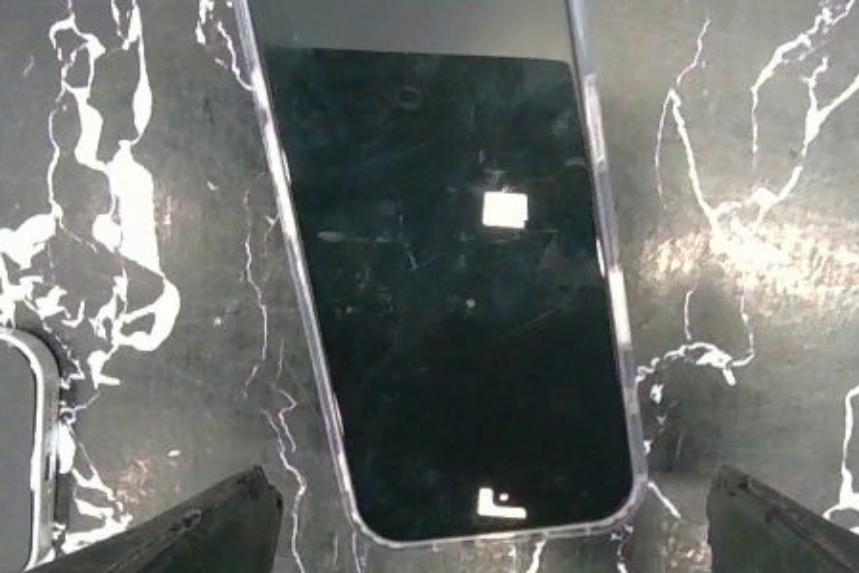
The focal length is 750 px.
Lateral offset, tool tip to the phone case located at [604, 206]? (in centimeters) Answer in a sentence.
With respect to the gripper tips, the lateral displacement of the phone case located at [604, 206] is 2.5 centimeters to the right.

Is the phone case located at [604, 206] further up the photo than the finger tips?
Yes.

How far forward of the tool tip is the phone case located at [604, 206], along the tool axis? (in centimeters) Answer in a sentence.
The gripper's remaining advance to be level with the phone case located at [604, 206] is 5.7 centimeters.

